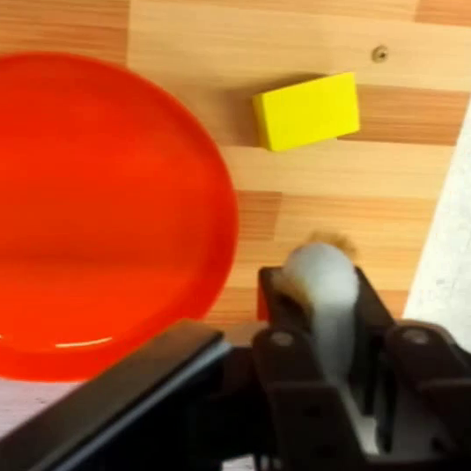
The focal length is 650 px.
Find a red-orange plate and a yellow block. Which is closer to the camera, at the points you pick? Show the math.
Red-orange plate: pixel (47, 206), depth ~ 32.4 cm
Yellow block: pixel (305, 111), depth ~ 28.1 cm
Comparison: 28.1 < 32.4
Closer: yellow block
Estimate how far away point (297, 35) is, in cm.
29.3
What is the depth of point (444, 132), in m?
0.328
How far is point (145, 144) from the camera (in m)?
0.307
